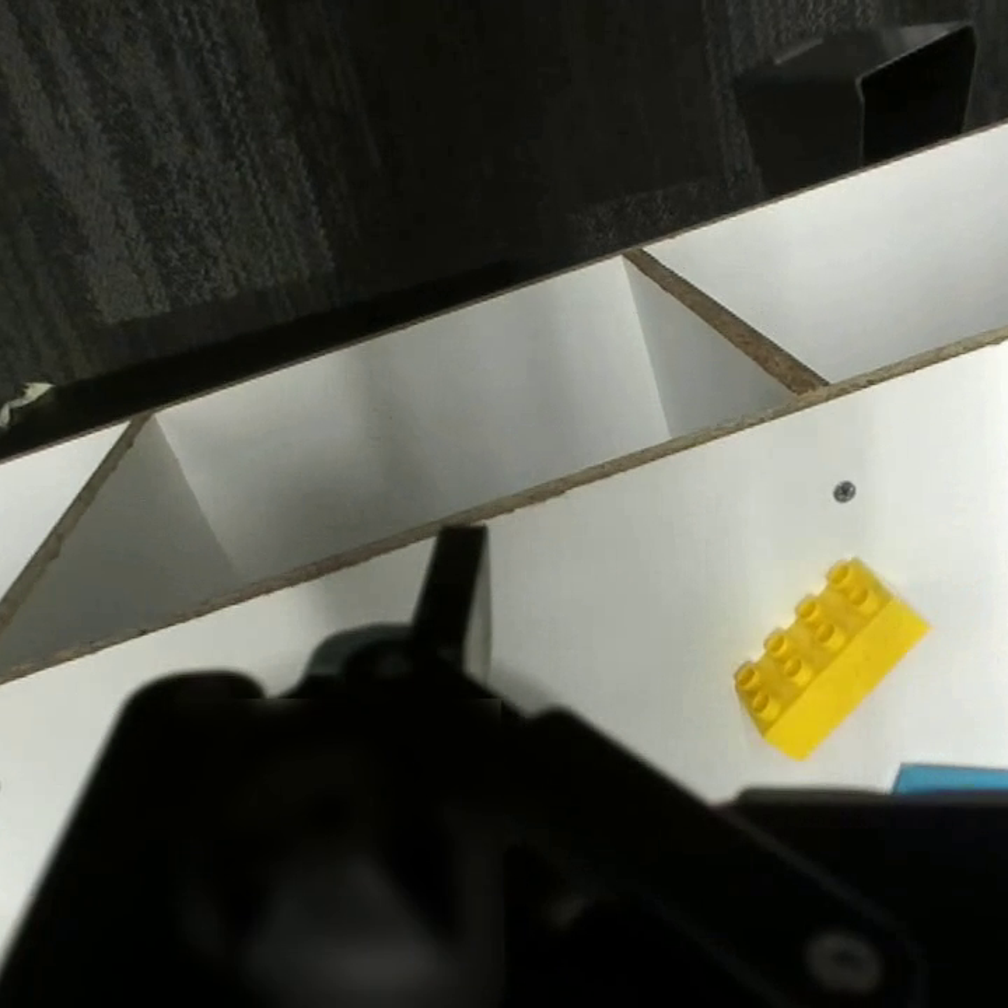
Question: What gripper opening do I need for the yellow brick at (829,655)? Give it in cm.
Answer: 3.9

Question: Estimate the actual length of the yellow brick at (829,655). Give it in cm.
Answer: 7.3

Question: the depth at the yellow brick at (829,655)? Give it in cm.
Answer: 39.2

